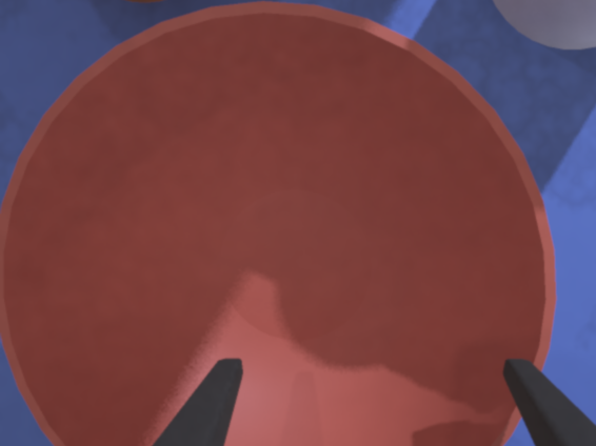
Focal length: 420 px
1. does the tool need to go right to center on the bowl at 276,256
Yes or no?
no
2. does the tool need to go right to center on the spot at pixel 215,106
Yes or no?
no
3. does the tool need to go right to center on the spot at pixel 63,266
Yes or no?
no
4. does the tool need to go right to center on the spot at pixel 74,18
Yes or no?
no
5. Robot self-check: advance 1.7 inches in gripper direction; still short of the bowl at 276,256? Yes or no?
yes
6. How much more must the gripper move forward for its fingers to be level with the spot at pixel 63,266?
1.2 inches
